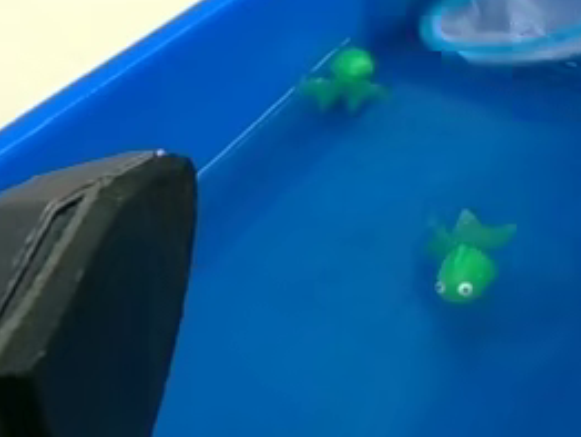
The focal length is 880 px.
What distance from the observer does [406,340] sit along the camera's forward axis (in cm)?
24.5

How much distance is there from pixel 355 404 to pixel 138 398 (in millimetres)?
158

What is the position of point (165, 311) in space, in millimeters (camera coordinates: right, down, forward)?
(-12, 9, 89)

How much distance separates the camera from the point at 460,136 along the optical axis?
1.047 ft

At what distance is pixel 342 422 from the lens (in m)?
0.23

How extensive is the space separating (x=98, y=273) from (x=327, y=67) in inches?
11.22

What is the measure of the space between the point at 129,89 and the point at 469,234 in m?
0.11

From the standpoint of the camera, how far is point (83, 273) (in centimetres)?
6.7

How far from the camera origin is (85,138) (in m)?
0.26

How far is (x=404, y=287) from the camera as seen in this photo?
261 millimetres

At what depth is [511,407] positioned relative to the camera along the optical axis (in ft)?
0.73

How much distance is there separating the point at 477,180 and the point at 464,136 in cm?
2.8

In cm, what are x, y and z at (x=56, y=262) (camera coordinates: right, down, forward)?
(-1.7, 0.3, 6.8)

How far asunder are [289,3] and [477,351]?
0.14 m

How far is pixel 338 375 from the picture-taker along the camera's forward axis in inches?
9.42

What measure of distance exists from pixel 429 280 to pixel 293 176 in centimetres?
7.1

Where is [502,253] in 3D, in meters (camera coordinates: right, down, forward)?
(0.066, 0.011, 0.265)

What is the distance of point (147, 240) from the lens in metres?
0.08
